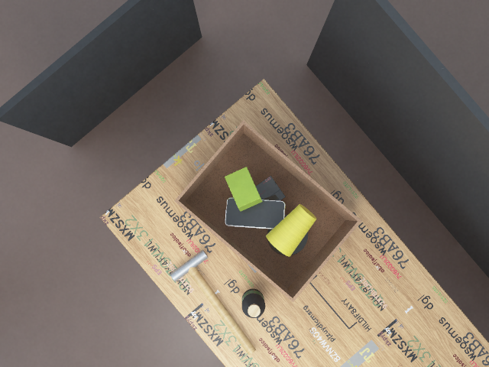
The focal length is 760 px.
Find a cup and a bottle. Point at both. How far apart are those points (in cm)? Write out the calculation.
Cup: pixel (291, 230), depth: about 183.8 cm
Bottle: pixel (253, 303), depth: about 185.2 cm
Difference in the image plane: about 20.2 cm
Depth difference = 185.2 - 183.8 = 1.4 cm
Total distance = sqrt(difference in the image plane^2 + depth difference^2) = sqrt(20.2^2 + 1.4^2) = 20.2 cm
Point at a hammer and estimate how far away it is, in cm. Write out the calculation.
Position in the image: (212, 297)
Opposite edges: (186, 262), (252, 352)
Size in pixels = sqrt((252 - 186)^2 + (352 - 262)^2) = 112 px
Physical size: about 29.9 cm
Depth = focal length * physical size / size in pixels = 760 * 29.9 / 112 = 202.9 cm
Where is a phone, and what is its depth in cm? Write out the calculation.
Position in the image: (255, 214)
Opposite edges: (226, 211), (284, 215)
Size in pixels = sqrt((284 - 226)^2 + (215 - 211)^2) = 58 px
Physical size: about 14.8 cm
Depth = focal length * physical size / size in pixels = 760 * 14.8 / 58 = 193.9 cm
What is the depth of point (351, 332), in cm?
205.6
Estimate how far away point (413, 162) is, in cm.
238.5
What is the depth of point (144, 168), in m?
2.690
